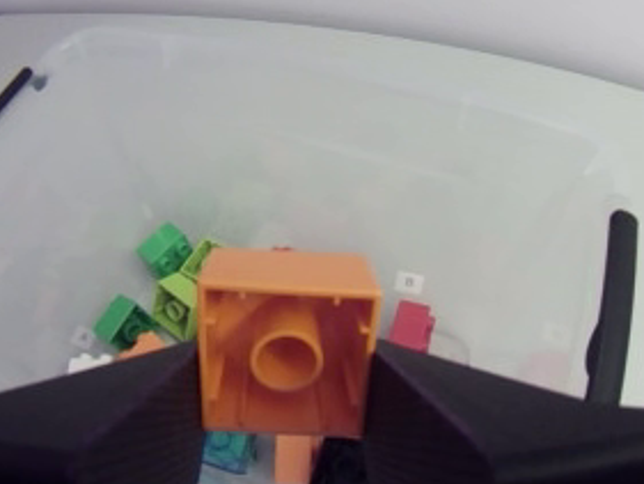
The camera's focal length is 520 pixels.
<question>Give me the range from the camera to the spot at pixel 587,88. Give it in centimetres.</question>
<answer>44.5 cm</answer>
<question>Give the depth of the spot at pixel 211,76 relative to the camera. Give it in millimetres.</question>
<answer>234 mm</answer>
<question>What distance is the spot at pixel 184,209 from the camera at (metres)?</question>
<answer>0.324 m</answer>
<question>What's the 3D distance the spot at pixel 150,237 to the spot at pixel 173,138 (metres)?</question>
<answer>0.095 m</answer>
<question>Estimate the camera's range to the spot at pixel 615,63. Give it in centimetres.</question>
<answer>44.4 cm</answer>
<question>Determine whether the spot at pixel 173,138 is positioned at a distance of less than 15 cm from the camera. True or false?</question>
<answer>false</answer>
